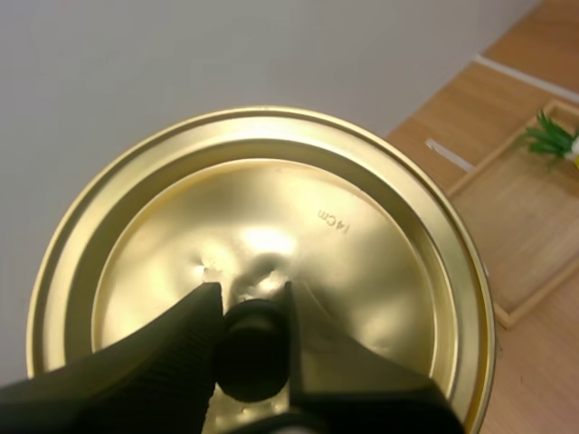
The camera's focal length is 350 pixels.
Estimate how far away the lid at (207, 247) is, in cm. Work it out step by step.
Actual span ≈ 15.7 cm
Edge pixels: (57, 228), (485, 283)
Span in the image = √((485 - 57)² + (283 - 228)²) = 432 px
Distance from the camera = focal length · actual span / span in the image = 350 · 15.7 / 432 = 12.7 cm
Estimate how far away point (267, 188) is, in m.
0.140
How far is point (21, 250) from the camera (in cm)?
34.8
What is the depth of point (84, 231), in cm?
12.9
